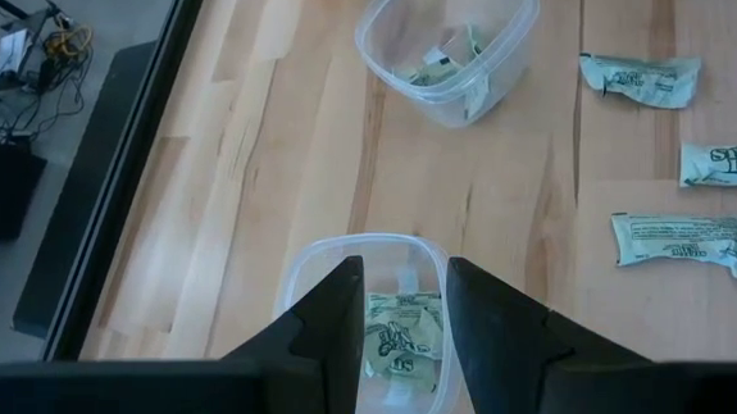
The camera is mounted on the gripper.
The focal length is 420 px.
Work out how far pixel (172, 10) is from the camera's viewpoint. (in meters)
approx. 0.420 m

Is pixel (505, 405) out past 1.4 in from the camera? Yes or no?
yes

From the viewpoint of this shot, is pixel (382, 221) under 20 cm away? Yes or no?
no

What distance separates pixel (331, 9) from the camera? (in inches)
approx. 13.3 in

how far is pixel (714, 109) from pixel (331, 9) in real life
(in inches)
approx. 10.5 in

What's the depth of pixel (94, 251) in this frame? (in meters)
approx. 0.349 m

